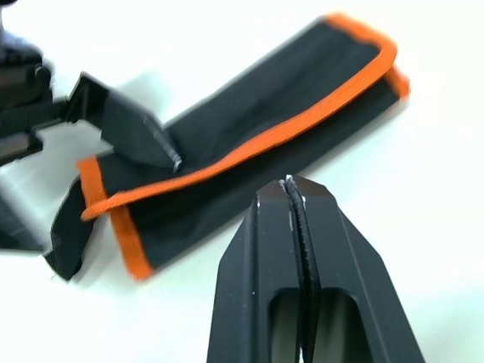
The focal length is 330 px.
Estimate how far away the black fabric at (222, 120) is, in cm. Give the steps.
True span ~ 16.0 cm
Opposite edges: (106, 192), (353, 41)
Span in the image = sqrt((353 - 106)**2 + (192 - 41)**2) = 289 px
Depth = focal length * true span / span in the image = 330 * 16.0 / 289 = 18.3 cm
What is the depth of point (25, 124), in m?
0.16
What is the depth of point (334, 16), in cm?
20.8
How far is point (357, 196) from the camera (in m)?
0.16
